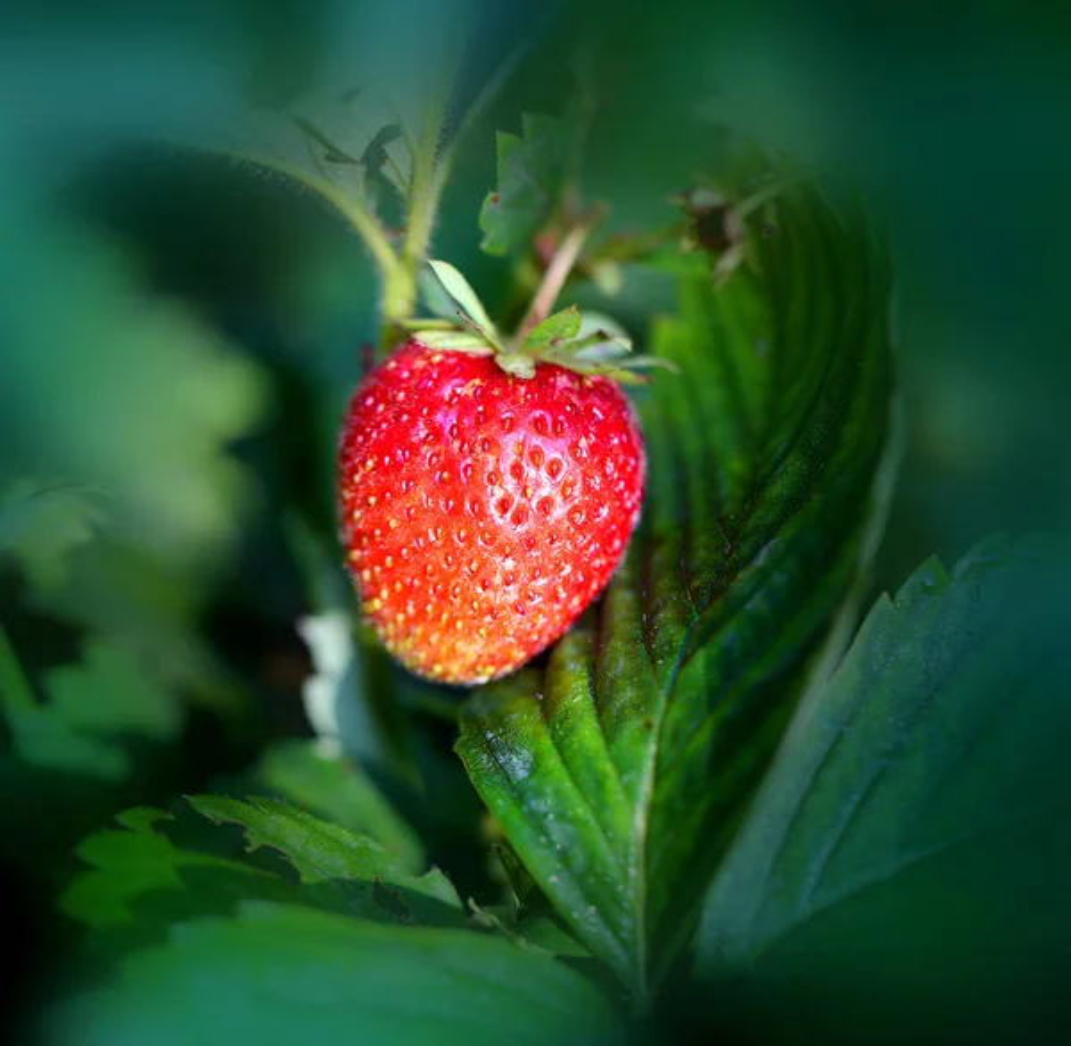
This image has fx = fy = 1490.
The width across the strawberry at (482, 506) works out to 2.3 cm.
Along the camera's viewing axis, the small green leaflet at (707, 595) is 11.0 cm out.
Measured along its longest side, the small green leaflet at (707, 595) is about 5.7 cm.
